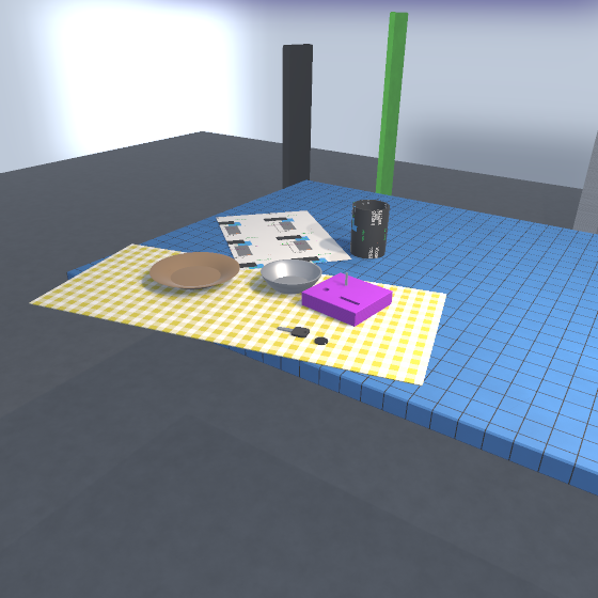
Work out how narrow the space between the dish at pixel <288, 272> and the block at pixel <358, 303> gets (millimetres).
8 mm.

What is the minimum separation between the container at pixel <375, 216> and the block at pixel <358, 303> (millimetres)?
129 mm.

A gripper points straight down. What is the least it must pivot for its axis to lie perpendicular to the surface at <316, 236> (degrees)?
0°.

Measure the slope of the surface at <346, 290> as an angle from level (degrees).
0°.

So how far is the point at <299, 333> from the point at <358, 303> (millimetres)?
106 mm.

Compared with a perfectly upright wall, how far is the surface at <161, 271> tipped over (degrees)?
68°.

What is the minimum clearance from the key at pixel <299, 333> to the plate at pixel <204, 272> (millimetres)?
146 mm.

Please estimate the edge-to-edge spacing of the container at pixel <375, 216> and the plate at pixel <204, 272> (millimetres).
225 mm.

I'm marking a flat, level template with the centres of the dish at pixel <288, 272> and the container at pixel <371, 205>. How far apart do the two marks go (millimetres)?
212 mm.

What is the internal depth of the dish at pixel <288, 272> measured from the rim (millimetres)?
23 mm.

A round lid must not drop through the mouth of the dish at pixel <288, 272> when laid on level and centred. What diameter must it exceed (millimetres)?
95 mm.

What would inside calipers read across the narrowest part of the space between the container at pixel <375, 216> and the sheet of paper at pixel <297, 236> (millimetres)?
9 mm.

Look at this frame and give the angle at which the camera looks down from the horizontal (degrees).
27°.

